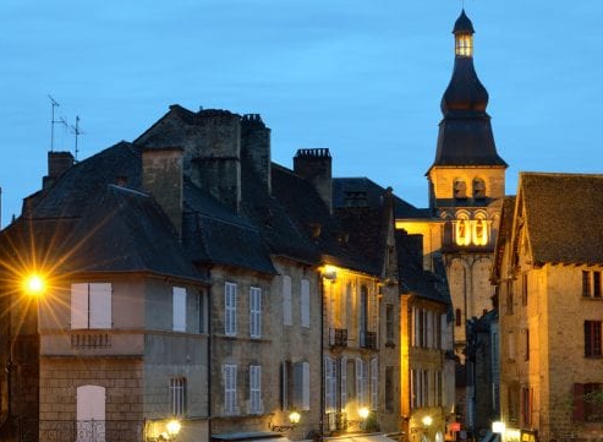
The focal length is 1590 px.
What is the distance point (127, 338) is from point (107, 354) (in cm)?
66

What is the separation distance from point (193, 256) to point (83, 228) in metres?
3.46

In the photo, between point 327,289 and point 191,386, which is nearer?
point 191,386

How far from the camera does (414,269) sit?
6664 cm

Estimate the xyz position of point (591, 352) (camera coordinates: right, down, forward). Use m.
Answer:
(10.68, 4.83, 59.06)

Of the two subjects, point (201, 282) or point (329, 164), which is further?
point (329, 164)

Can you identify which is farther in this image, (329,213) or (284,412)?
(329,213)

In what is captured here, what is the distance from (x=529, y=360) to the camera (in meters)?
61.9

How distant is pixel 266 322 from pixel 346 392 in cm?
830

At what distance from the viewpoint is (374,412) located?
57.0m

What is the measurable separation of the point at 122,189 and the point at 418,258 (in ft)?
97.6

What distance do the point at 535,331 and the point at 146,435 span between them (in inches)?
992

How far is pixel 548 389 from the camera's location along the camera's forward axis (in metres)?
58.5

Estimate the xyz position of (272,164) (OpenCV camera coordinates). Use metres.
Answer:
(-1.03, -1.97, 55.79)

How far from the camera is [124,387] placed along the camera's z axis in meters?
38.7

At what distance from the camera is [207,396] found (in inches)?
1686

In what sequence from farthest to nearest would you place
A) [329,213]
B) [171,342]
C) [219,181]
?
[329,213] > [219,181] > [171,342]

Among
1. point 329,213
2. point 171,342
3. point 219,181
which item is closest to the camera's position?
point 171,342

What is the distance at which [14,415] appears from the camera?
41.9 metres

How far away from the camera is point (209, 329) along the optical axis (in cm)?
4308

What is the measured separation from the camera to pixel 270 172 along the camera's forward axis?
54.8m

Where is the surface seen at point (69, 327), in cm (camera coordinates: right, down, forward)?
(-577, 264, 3933)

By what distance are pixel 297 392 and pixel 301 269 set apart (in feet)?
12.8
